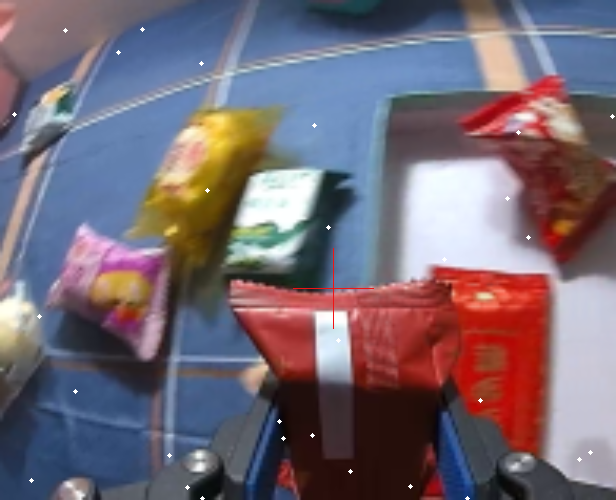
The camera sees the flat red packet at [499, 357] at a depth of 17.1 cm.
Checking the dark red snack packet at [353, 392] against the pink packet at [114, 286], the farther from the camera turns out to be the pink packet.
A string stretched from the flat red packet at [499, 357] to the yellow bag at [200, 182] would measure 18.1 cm.
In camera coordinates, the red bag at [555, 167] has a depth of 17.5 cm.
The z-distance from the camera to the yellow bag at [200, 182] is 23.9 cm.
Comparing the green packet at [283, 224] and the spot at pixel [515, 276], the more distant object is the green packet at [283, 224].
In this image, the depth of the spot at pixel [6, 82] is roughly 45.8 cm.
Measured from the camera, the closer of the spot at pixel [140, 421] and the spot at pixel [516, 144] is the spot at pixel [516, 144].
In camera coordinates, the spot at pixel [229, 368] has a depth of 22.3 cm.
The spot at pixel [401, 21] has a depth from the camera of 30.0 cm.
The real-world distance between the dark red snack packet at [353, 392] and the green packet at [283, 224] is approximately 13.7 cm.
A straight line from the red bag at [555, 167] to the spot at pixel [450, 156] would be 6.9 cm long.
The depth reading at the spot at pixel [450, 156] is 23.3 cm.
